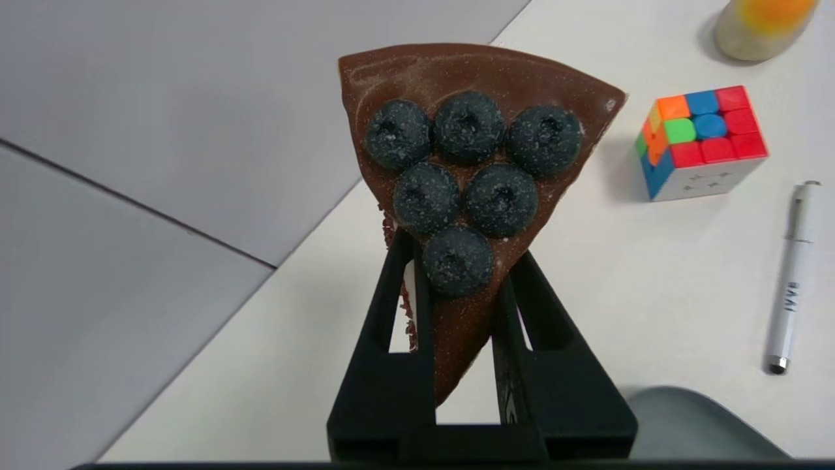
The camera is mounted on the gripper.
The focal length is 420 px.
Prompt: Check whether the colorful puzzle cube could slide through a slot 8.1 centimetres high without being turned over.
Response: Yes

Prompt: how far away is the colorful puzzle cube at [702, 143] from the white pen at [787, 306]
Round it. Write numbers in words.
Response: Twelve centimetres

